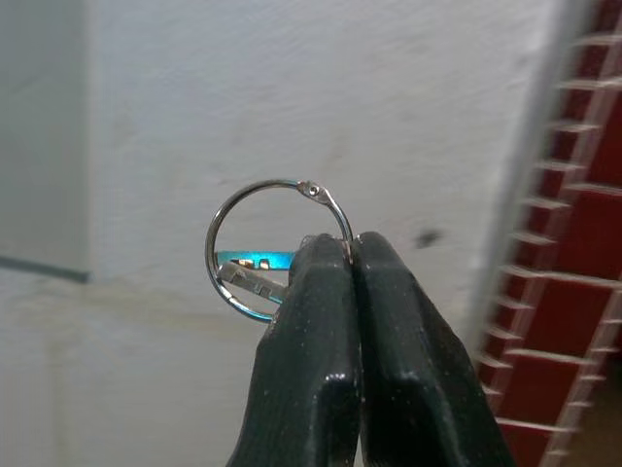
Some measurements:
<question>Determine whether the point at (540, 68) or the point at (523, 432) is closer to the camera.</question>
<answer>the point at (540, 68)</answer>
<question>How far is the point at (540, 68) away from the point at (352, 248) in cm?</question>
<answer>18 centimeters</answer>
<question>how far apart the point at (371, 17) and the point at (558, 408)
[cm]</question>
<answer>25 centimeters</answer>
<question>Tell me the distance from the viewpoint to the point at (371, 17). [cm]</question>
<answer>22 centimeters</answer>
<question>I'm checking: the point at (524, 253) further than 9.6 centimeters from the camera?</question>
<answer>yes</answer>
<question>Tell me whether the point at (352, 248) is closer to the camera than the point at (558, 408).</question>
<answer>yes</answer>
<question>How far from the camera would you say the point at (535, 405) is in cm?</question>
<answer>23 centimeters</answer>
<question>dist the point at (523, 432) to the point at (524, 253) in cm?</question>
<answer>11 centimeters</answer>
